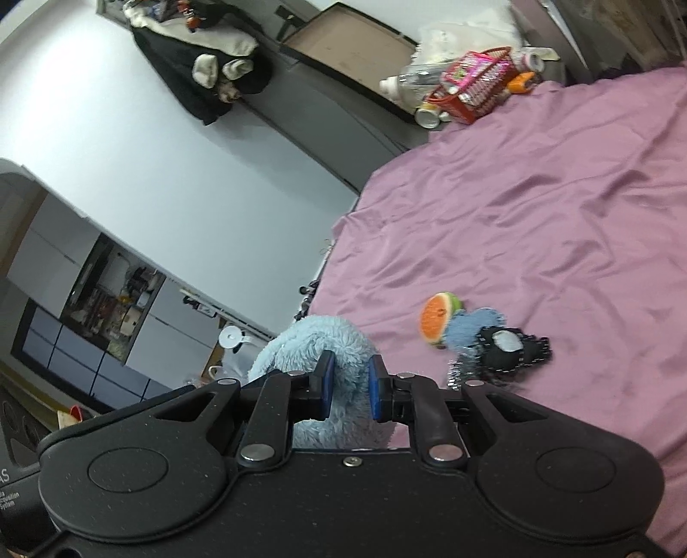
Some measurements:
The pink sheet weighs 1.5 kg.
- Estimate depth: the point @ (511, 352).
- 9.3 inches
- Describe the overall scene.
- The view is tilted, with a black two-jaw gripper at the bottom and a fluffy pale blue item at its tips. A wrinkled pink sheet fills the right side with a few small items on it, and a basket and bottles sit at its far edge. On the left are a white wall or panel, cabinets and shelves with assorted things.
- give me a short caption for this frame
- A black gripper holds a fluffy light blue object over a pink sheet in a cluttered room.
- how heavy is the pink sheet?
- 1.5 kg
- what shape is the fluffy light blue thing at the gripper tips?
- It looks rounded, like a soft dome.
